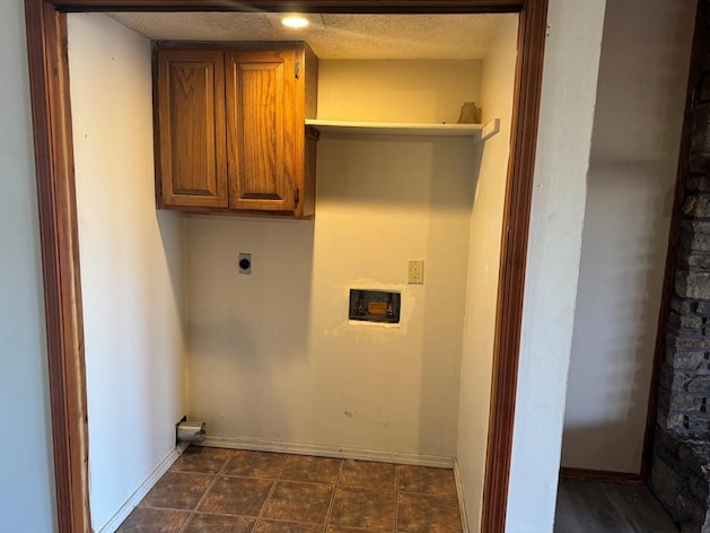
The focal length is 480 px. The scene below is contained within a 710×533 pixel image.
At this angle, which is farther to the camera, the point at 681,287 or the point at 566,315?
the point at 681,287

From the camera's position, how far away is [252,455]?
9.00 ft

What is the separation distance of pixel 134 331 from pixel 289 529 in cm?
114

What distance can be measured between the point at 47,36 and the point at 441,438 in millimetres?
2511

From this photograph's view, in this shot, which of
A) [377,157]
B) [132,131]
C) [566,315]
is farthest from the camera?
[377,157]

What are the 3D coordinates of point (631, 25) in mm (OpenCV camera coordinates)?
(1310, -1142, 2260)

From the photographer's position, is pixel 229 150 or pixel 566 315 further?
pixel 229 150

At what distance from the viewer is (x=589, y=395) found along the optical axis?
99.8 inches

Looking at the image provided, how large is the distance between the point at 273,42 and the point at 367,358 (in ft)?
5.47

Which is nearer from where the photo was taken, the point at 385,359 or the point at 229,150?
the point at 229,150

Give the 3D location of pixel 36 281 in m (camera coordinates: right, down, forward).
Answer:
(-1.09, 0.05, 1.62)

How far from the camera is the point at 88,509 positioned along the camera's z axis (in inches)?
72.0

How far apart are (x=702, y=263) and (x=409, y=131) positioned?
5.01ft

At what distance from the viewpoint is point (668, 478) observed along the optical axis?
233cm

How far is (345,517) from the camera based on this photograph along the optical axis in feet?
7.35

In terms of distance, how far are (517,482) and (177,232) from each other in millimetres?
2002

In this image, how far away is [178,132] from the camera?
7.44 ft

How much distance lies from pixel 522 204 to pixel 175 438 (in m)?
2.28

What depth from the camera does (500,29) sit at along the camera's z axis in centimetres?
187

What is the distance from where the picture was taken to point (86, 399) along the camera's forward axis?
1.82m

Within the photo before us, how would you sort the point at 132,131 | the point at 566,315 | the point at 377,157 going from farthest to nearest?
the point at 377,157 > the point at 132,131 > the point at 566,315

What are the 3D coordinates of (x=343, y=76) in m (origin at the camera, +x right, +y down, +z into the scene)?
(-0.06, -0.98, 2.45)

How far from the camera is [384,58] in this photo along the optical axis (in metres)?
2.40
